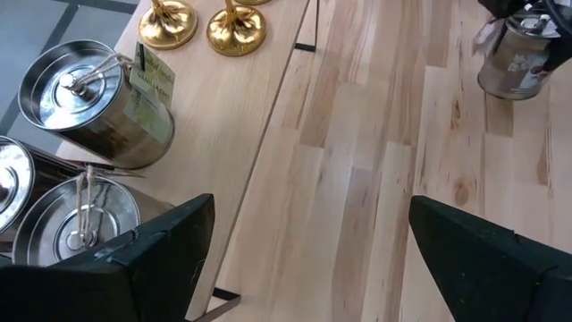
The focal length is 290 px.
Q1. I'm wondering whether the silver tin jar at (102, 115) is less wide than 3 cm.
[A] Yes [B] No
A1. B

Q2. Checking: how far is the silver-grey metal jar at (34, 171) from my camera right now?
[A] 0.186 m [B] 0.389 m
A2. A

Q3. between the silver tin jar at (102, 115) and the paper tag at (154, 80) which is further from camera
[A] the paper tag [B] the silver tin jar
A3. A

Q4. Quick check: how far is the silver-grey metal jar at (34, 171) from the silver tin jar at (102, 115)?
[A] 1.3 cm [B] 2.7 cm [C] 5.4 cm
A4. C

